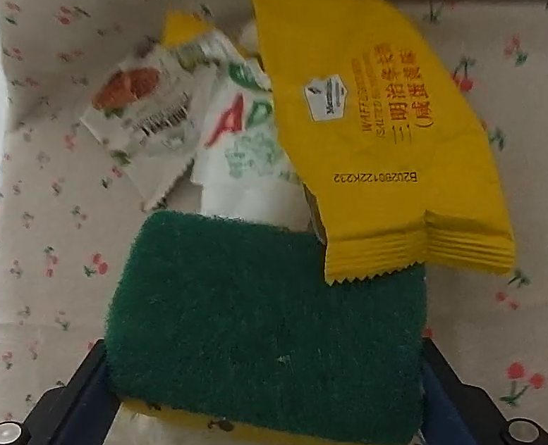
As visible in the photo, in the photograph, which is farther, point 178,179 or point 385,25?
point 178,179

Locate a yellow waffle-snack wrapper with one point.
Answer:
(376, 131)

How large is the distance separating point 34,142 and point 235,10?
0.18 metres

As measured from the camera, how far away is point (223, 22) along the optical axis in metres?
0.20

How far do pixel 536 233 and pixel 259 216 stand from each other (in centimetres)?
10.2

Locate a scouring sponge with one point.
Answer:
[270,335]

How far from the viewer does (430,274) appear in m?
0.15

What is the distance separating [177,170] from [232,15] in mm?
81

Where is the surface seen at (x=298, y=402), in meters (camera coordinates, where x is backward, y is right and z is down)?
(-0.095, 0.006, 0.042)

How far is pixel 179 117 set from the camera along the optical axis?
20.8 cm

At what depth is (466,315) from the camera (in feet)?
0.46

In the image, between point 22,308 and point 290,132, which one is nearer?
point 290,132

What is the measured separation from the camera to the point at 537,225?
0.14 meters

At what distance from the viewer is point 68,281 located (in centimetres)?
22.3

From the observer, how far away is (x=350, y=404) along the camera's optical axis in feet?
0.31

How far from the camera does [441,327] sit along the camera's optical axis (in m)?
0.14

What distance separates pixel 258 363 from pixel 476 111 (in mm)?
129

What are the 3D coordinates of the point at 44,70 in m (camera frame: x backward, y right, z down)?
(-0.229, -0.140, -0.094)

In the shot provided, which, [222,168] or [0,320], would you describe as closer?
[222,168]
